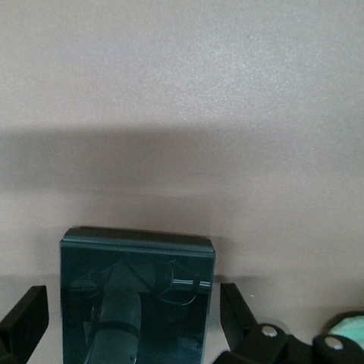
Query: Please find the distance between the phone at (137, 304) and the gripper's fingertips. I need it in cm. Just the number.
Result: 2.7
